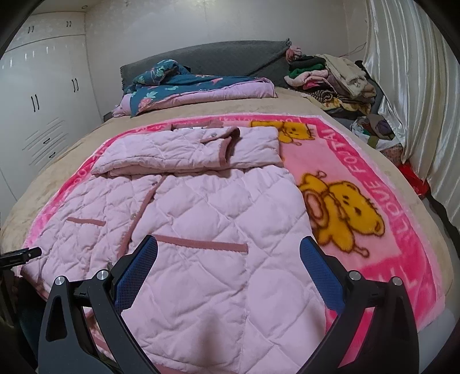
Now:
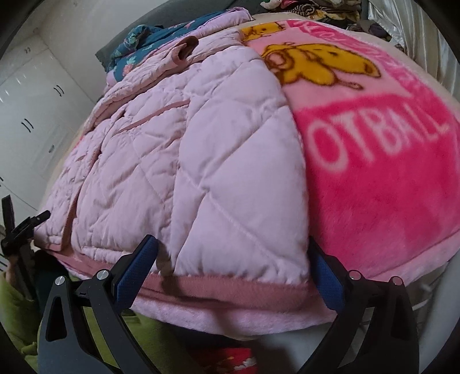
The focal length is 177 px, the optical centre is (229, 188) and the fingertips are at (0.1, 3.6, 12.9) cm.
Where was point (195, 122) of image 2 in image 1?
[258, 282]
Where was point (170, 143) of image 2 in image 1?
[236, 294]
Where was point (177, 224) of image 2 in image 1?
[250, 357]
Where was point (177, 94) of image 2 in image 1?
[231, 226]
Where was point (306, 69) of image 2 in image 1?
[336, 231]
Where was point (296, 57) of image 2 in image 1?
[331, 212]
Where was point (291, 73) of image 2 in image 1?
[325, 233]
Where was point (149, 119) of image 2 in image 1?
[205, 249]
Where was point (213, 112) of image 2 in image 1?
[276, 282]
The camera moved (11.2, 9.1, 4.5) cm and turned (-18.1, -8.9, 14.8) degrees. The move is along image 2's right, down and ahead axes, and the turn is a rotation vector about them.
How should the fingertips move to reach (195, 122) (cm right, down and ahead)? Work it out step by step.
Match in image 1: (258, 282)
Lens distortion: too large to triangulate
Depth by eye ≈ 14.2 cm
Right of the camera ≈ -2.9 cm
Down from the camera ≈ -5.6 cm
Offset = (right, down, depth) − fingertips = (-2.9, -5.6, 14.2) − (0.1, 3.6, 12.9) = (-3.0, -9.2, 1.3) cm
If I closed now, would that point be between the fingertips? no
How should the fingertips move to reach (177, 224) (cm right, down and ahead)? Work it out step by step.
Match in image 1: (250, 357)
Lens distortion: too large to triangulate
Depth by eye ≈ 10.7 cm
Right of the camera ≈ -3.3 cm
Down from the camera ≈ 2.3 cm
Offset = (right, down, depth) − fingertips = (-3.3, 2.3, 10.7) − (0.1, 3.6, 12.9) = (-3.4, -1.3, -2.2) cm
If I closed now, would that point be between the fingertips? no
